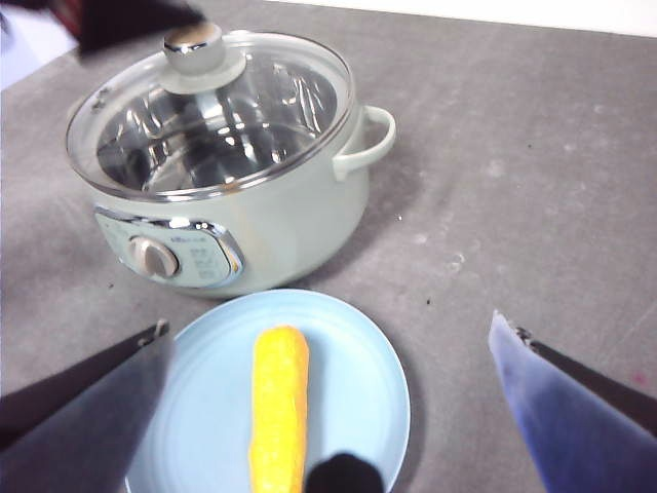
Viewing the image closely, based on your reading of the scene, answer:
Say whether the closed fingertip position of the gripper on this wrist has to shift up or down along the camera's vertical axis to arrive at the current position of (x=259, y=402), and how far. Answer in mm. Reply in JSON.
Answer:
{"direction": "down", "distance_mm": 83}

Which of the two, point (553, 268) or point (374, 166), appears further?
point (374, 166)

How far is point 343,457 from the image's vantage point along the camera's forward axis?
1.037 feet

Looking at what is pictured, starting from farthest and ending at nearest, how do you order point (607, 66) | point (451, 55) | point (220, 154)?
point (451, 55) > point (607, 66) > point (220, 154)

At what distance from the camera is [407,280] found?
0.413 m

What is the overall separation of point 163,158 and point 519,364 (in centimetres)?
43.4

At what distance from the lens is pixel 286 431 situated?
305 mm

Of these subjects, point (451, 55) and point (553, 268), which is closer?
point (553, 268)

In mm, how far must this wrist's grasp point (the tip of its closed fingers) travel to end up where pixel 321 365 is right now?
239

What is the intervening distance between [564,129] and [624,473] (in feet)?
1.675

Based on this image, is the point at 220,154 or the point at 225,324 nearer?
the point at 225,324

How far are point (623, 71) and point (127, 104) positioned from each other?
57.8cm

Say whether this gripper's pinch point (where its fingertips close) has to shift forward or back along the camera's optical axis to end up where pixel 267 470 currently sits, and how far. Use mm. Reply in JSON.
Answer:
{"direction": "forward", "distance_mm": 155}

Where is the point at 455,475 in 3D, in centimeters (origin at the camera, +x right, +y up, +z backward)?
(7.7, -15.1, -30.5)

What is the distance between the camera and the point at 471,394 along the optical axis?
1.111ft

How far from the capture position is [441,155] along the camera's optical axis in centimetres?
51.9

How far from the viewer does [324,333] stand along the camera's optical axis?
37.9cm

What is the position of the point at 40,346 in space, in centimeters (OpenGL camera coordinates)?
(-26.0, -8.9, -40.9)

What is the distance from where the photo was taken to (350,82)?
37.7cm

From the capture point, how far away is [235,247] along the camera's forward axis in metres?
0.348

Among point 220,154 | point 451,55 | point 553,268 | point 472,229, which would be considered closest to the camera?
point 553,268

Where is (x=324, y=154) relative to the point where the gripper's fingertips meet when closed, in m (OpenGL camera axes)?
(-0.009, 0.093, -0.208)

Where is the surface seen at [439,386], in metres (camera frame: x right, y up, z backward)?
(0.077, -0.106, -0.346)

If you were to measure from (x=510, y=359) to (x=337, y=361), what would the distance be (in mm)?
254

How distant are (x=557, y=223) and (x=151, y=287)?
0.388 metres

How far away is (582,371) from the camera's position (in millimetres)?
102

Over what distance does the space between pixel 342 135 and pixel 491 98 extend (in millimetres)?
312
